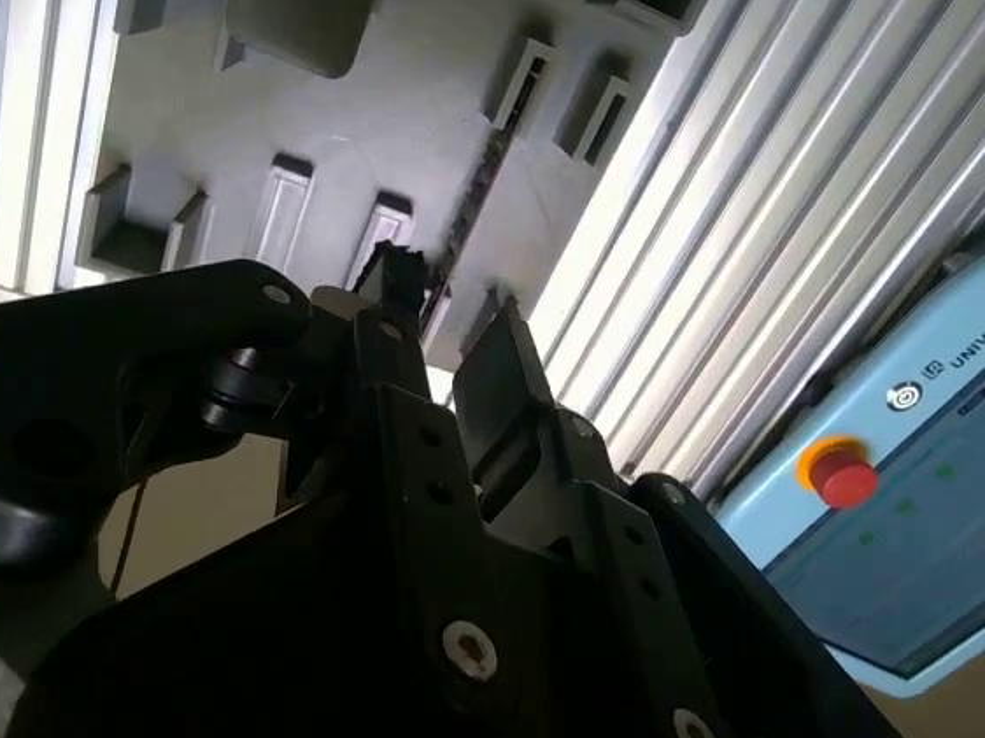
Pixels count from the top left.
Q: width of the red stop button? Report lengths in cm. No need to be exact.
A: 3
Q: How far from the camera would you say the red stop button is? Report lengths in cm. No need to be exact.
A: 34
